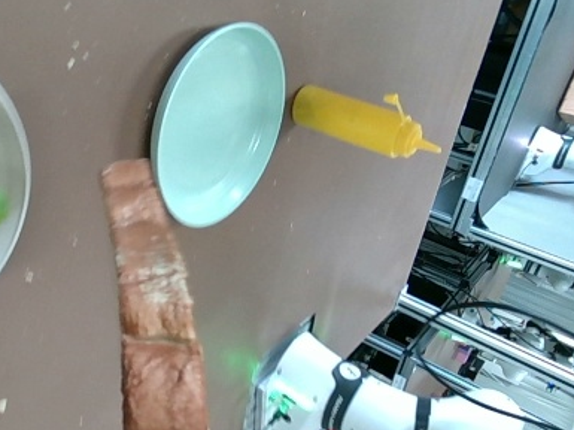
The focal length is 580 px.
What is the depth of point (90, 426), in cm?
63.3
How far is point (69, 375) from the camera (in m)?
0.566
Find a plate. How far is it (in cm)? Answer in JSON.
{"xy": [218, 118], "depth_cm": 57.1}
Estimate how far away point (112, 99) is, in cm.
46.2
